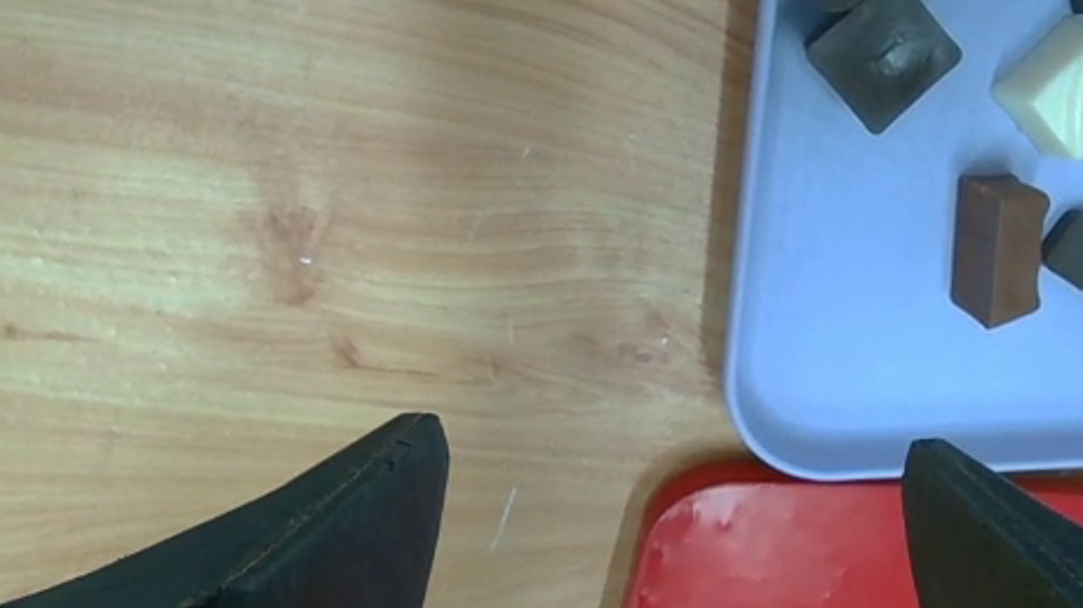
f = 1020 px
The real-world length of the chocolate at (999, 207) comes to approximately 3.8 cm.
The chocolate at (999, 207) sits 24.9 cm from the camera.
To grasp the chocolate at (999, 207), the gripper must open about 2.1 cm.
